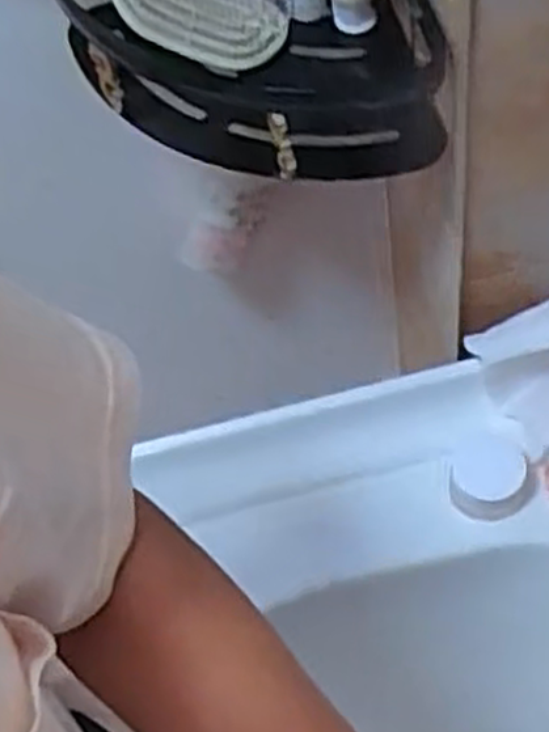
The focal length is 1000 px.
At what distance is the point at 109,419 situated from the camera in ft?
1.34

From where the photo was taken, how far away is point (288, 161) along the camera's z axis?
61.3 cm

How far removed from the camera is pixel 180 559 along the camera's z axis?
1.405 feet

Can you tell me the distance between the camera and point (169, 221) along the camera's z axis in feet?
2.79

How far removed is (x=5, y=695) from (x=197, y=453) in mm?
421

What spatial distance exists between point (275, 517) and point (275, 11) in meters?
0.34

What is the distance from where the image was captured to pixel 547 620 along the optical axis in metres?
0.67

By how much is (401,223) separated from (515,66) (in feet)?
0.94

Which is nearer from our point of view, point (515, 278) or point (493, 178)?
point (493, 178)

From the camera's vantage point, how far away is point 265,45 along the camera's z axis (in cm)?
67.6

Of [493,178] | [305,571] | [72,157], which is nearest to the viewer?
[493,178]

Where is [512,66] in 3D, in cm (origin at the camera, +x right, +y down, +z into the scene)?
(13.4, -16.7, 56.7)

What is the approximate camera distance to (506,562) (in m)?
0.67

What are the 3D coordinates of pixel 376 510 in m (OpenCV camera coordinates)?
(0.074, 0.104, 0.715)

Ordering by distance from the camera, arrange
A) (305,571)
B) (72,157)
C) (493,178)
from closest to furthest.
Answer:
(493,178) < (305,571) < (72,157)

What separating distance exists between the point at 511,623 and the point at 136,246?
435 millimetres

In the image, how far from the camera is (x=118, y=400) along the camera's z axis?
1.367ft

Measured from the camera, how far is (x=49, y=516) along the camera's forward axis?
340mm

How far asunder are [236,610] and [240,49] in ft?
1.31

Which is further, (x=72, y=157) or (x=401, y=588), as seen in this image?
(x=72, y=157)

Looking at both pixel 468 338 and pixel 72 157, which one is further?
pixel 72 157

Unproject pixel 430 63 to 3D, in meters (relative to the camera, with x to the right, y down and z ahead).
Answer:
(0.093, -0.179, 0.607)

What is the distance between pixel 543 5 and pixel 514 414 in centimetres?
28.1
